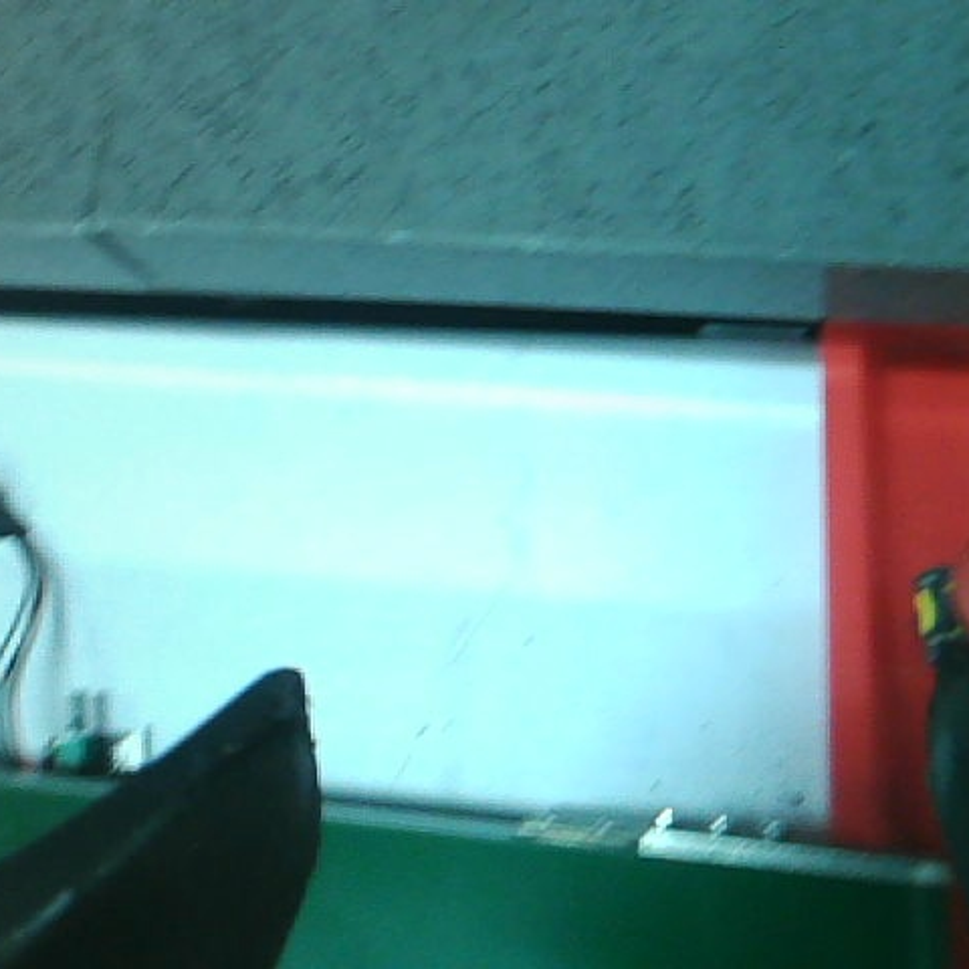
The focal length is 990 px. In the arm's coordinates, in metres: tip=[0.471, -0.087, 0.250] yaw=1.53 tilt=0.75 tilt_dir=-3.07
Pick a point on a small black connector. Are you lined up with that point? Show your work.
Small black connector: at (1, 515)
Spot straight below the gripper: (700, 811)
Offset right in the image ≈ -0.251 m
Offset up in the image ≈ 0.111 m
Image right, in the arm's axes = (cos(yaw), sin(yaw)) = (cos(1.53), sin(1.53)) = (0.041, 0.999)
Image up, in the arm's axes = (-sin(yaw), cos(yaw)) = (-0.999, 0.041)
Move = offset right * image right + offset up * image up = -0.251 * (0.041, 0.999) + 0.111 * (-0.999, 0.041) = (-0.121, -0.246) m
Goal = tip + move = (0.471, -0.087) + (-0.121, -0.246) = (0.350, -0.333) m
Distance to move = sqrt((-0.121)^2 + (-0.246)^2) = 0.274 m
Lined up (within 0.02 m)? 0.274 >= 0.02, so no
